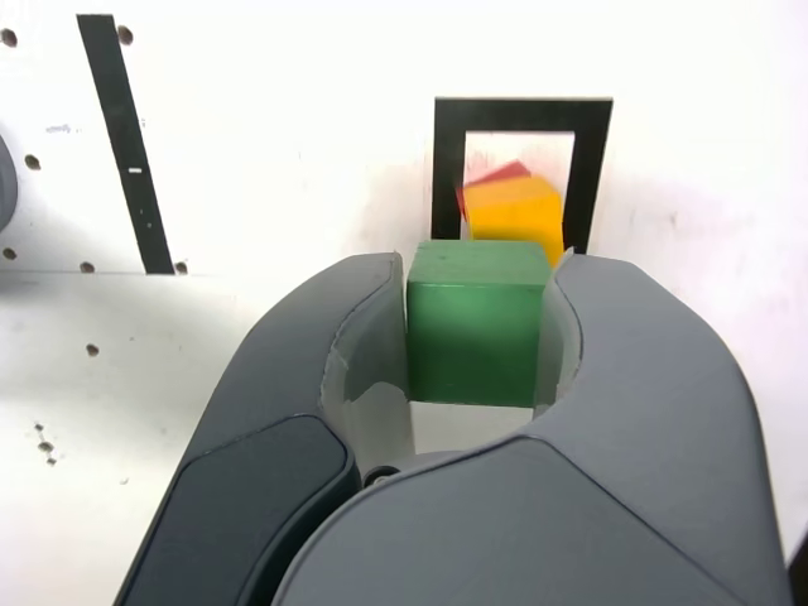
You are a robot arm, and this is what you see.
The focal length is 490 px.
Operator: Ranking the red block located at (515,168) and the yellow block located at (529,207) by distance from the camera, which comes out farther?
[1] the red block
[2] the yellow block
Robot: [1] the red block
